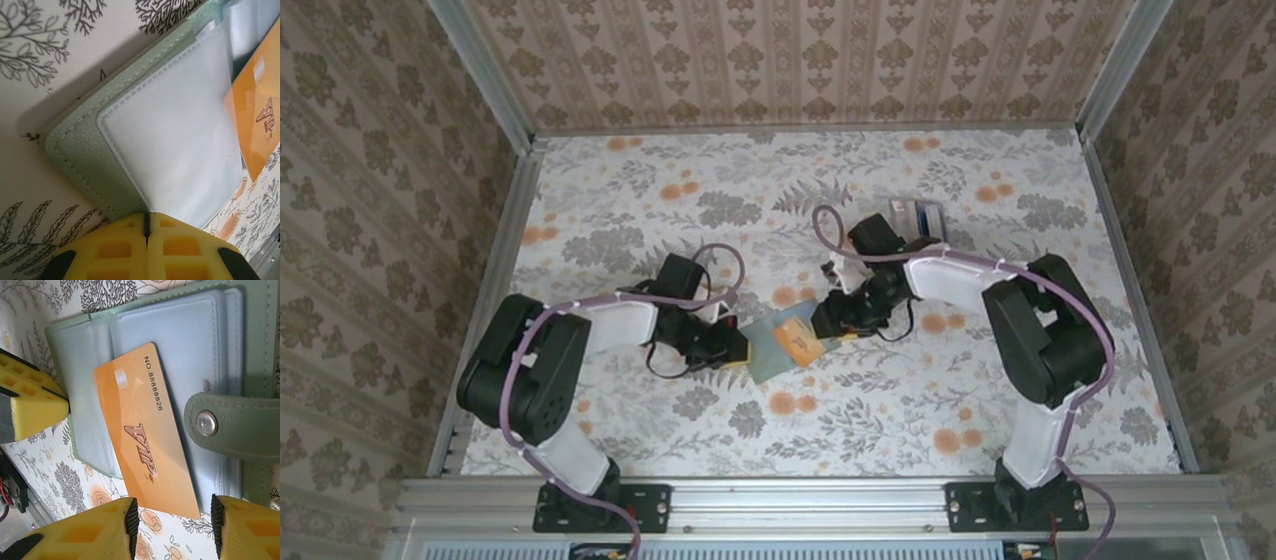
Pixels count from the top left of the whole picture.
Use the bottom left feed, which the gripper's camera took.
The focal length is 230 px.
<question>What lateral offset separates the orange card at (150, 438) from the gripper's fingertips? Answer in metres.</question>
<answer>0.012 metres to the left</answer>
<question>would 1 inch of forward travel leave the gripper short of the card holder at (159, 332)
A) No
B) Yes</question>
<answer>B</answer>
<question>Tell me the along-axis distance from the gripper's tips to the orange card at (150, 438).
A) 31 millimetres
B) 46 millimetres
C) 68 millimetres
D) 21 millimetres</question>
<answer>A</answer>
